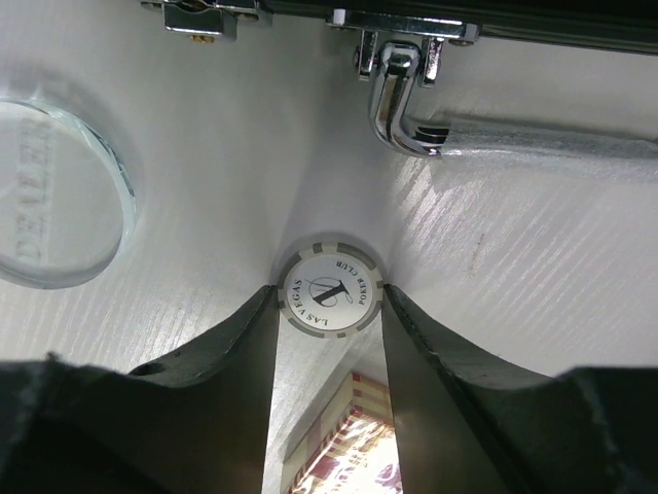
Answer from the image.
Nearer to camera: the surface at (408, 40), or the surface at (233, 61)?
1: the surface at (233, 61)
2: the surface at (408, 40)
2
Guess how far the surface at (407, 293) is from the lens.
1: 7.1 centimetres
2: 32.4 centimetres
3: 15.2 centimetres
3
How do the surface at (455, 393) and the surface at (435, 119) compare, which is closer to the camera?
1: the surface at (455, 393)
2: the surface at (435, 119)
1
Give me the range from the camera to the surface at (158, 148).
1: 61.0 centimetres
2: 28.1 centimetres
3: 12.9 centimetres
3
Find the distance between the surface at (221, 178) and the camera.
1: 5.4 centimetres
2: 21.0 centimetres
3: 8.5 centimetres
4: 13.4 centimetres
4
